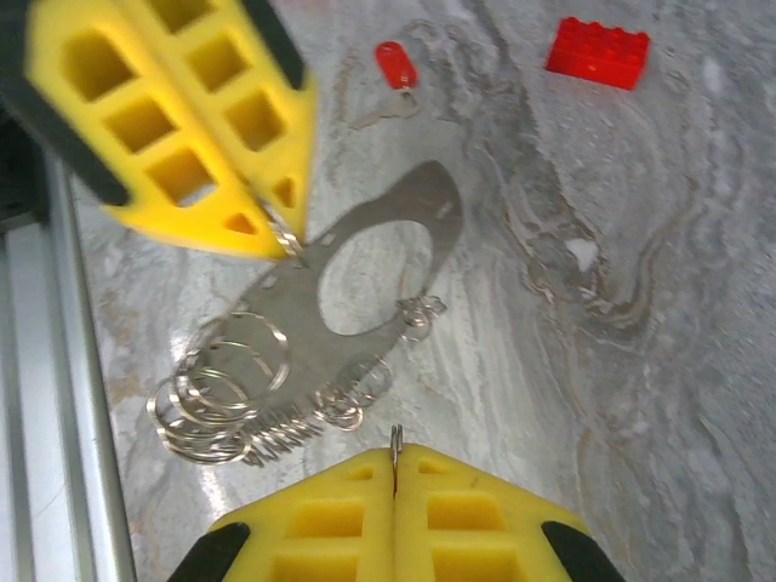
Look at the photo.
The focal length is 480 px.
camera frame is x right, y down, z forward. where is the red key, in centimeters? (0.1, -16.8, 34.8)
